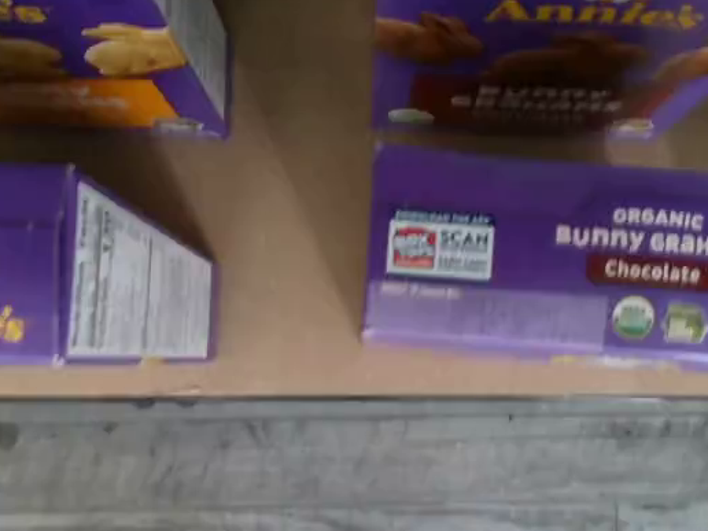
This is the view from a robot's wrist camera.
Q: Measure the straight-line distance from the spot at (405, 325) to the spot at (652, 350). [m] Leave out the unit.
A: 0.059
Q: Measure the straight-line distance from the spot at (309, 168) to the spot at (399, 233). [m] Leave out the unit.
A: 0.211
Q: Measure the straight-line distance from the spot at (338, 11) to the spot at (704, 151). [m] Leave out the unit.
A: 0.191
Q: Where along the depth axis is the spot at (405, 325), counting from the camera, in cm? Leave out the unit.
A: 19.3
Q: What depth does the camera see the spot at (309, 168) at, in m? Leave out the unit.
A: 0.400
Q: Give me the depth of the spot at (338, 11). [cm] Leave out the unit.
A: 40.8
